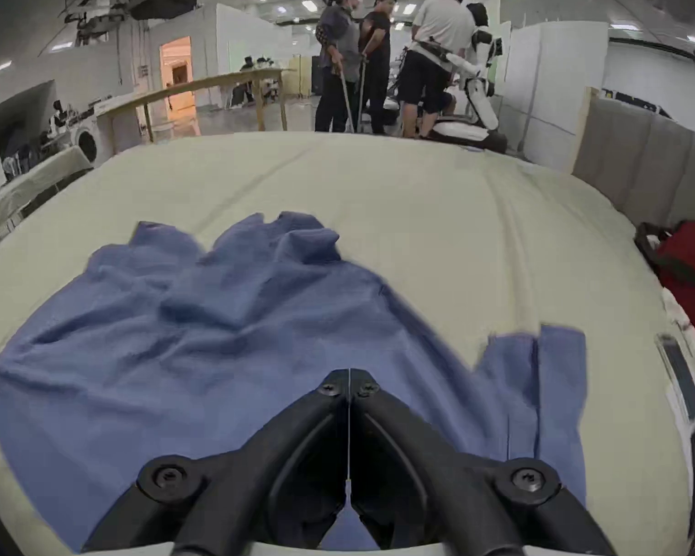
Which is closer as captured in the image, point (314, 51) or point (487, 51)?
point (487, 51)

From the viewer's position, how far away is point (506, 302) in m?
0.234

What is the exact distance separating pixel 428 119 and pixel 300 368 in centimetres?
234.8

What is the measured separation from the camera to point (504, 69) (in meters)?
2.310

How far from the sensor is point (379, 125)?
2.276 m

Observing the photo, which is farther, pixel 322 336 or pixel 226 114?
pixel 226 114

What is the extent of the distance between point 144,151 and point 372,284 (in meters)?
1.154

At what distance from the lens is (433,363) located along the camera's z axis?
18.7 cm

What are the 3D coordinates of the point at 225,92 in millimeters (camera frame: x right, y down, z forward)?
(-3051, -4518, 4839)

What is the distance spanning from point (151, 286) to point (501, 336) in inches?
13.68

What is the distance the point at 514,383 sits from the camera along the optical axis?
0.555 ft

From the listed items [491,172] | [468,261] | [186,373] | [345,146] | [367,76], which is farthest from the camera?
[367,76]

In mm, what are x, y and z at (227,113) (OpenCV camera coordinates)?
(-2846, -3828, 4855)

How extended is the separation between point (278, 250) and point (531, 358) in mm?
261

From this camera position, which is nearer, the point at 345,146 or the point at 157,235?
the point at 157,235

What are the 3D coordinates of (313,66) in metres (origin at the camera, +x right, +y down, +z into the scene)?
(-0.912, -5.489, 5.231)

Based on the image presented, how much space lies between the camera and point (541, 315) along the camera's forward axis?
219mm

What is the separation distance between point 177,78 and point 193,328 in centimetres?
817.1

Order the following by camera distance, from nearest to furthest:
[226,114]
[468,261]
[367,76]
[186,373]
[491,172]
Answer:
[186,373]
[468,261]
[491,172]
[367,76]
[226,114]

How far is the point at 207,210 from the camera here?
355 mm

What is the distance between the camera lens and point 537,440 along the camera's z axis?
0.433 ft

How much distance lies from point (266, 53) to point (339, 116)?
589.6 centimetres

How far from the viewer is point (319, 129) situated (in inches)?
76.95
